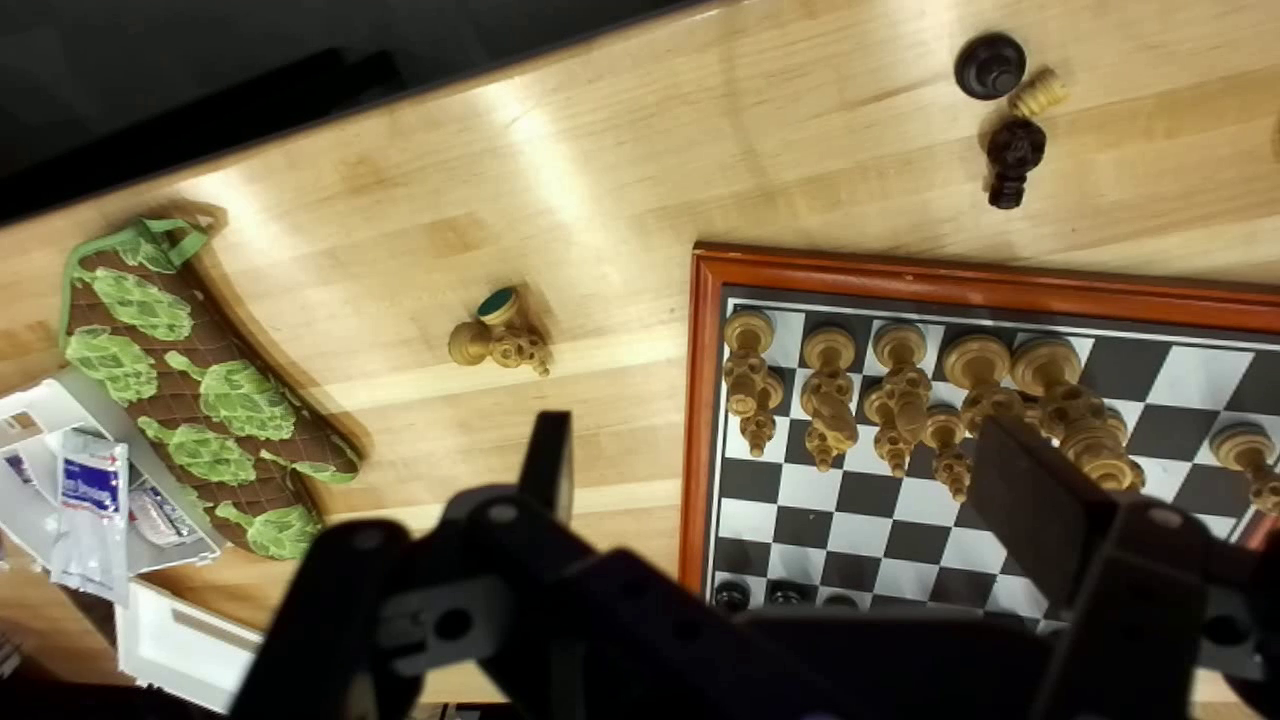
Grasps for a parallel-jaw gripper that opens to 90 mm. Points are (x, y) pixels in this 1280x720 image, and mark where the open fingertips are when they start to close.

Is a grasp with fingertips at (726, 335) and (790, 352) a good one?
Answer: No

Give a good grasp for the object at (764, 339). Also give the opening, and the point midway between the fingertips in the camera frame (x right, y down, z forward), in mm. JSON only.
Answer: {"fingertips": [[708, 361], [786, 372]], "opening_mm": 44, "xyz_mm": [59, 3, 409]}

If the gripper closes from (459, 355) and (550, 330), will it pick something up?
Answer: Yes

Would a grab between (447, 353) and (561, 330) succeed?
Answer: Yes

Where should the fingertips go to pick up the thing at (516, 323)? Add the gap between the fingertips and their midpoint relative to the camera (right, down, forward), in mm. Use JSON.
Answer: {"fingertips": [[448, 309], [562, 378]], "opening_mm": 90, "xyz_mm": [-93, -12, 504]}

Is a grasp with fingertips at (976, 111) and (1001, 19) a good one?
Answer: Yes

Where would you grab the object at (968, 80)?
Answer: [[941, 105], [1038, 25]]

